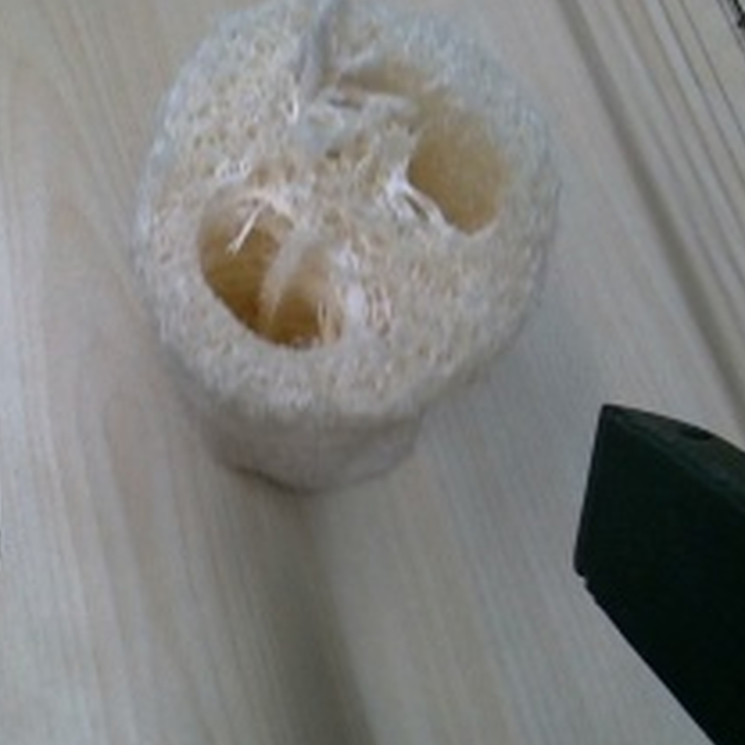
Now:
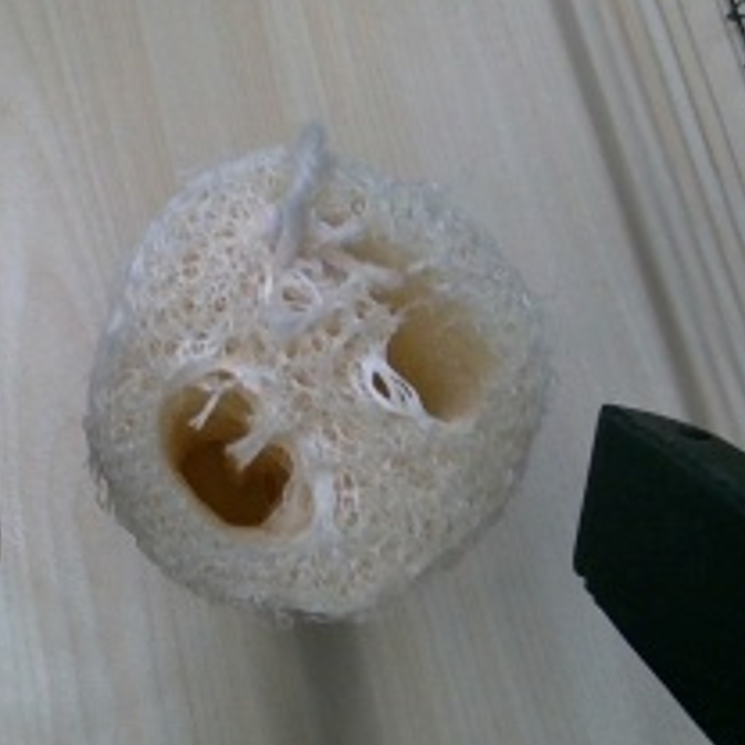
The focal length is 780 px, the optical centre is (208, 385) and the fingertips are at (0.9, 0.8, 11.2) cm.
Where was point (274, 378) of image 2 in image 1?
[305, 195]
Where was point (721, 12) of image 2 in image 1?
out of view
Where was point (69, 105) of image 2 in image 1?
[83, 53]
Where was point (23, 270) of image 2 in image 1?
[45, 208]
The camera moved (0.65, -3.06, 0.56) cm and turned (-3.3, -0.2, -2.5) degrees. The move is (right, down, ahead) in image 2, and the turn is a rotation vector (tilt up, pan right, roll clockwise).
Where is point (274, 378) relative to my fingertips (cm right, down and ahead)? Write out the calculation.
Same point in image 1: (305, 195)
Lens distortion: small
With the camera's turn undone = (305, 195) rotated by (3.3, 0.2, 2.5) degrees = (319, 151)
Disparity in y = 151 - 378 = -227 px
Pixels from centre = 151 - 385 = -234 px
Depth = (focal length · move down - pixels from centre · move ahead) / disparity = (780 · (-3.06) - (-234) · 0.56) / (-227) = (-2386.8 - (-131.04)) / (-227) = -2255.76 / (-227) = 9.9 cm
Right of the camera = (x - centre x) · depth / focal length = (274 - 208) · 9.9 / 780 = 0.8 cm
Down from the camera = (y - centre y) · depth / focal length = (378 - 385) · 9.9 / 780 = -0.1 cm
Offset = (right, down, depth) - fingertips = (0.8, -0.1, 9.9) - (0.9, 0.8, 11.2) = (-0.1, -0.9, -1.3) cm
Would the fingertips close on that exact spot? maybe
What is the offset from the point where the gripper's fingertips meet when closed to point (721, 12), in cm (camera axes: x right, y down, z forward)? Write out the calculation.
Same point in image 1: out of view, so can't triangulate
Depth ≈ 18.6 cm
Right of the camera ≈ 12.4 cm
Down from the camera ≈ -9.0 cm
Offset = (right, down, depth) - fingertips = (12.4, -9.0, 18.6) - (0.9, 0.8, 11.2) = (11.5, -9.8, 7.4) cm
Would the fingertips close on that exact spot? no
